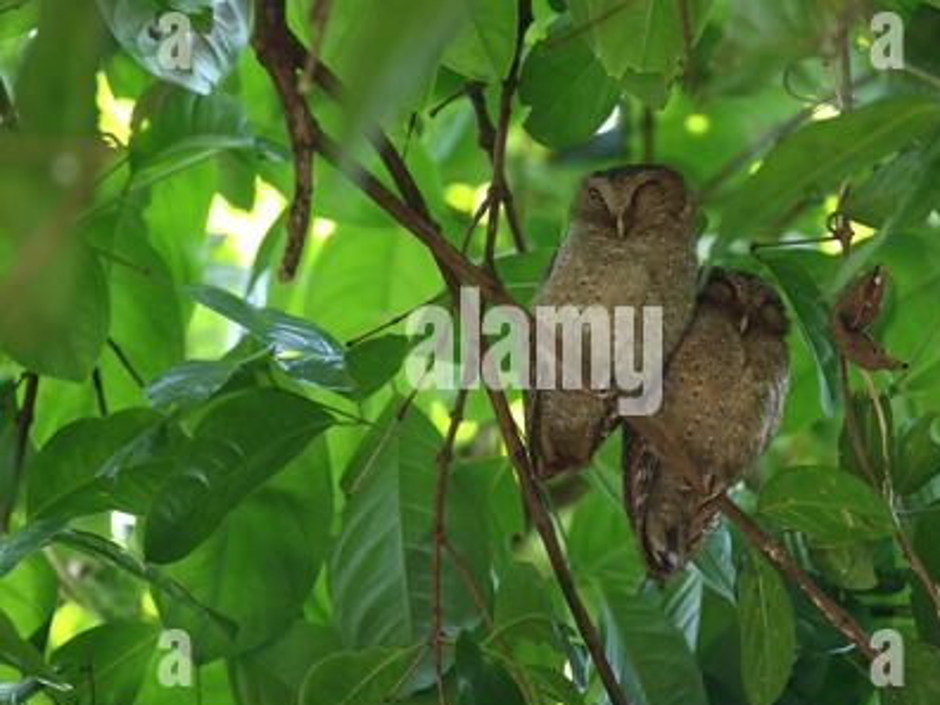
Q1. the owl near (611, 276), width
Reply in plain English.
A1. I'd put it at 0.09 m.

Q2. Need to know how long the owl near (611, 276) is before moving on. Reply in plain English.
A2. About 0.21 m, I think.

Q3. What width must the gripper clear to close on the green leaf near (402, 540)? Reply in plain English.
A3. Maybe 0.09 m.

